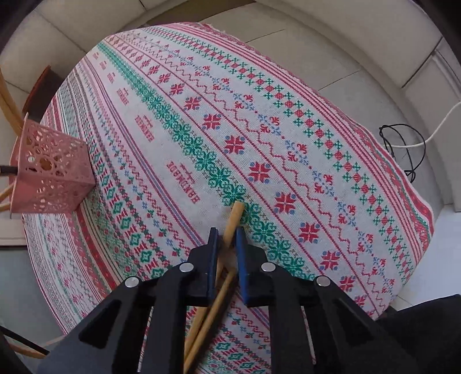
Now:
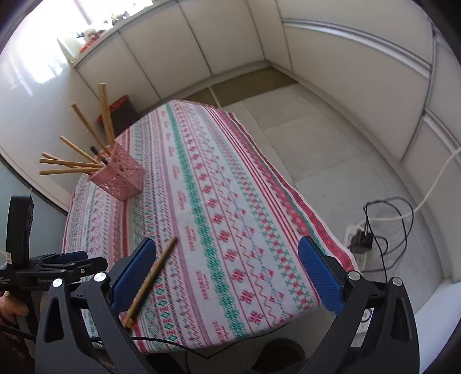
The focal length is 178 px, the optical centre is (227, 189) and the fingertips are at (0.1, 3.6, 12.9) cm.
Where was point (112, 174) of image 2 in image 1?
[34, 184]
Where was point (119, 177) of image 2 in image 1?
[48, 181]
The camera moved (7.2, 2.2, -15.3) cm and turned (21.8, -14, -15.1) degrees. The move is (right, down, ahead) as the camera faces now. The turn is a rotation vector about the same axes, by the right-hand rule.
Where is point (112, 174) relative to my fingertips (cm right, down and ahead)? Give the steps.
In image 1: (34, 184)
Lens distortion: too large to triangulate
Depth ≈ 27.6 cm
Right of the camera ≈ -21.2 cm
Down from the camera ≈ -2.8 cm
Offset = (right, down, depth) − fingertips = (-21.2, -2.8, 27.6) − (0.1, 3.6, 12.9) = (-21.3, -6.4, 14.7) cm
Is that point where the fingertips would close? no
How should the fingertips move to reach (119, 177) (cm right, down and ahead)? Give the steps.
In image 1: (48, 181)
Lens distortion: too large to triangulate
Depth ≈ 28.8 cm
Right of the camera ≈ -20.4 cm
Down from the camera ≈ -2.4 cm
Offset = (right, down, depth) − fingertips = (-20.4, -2.4, 28.8) − (0.1, 3.6, 12.9) = (-20.5, -6.0, 15.9) cm
Is that point where the fingertips would close? no
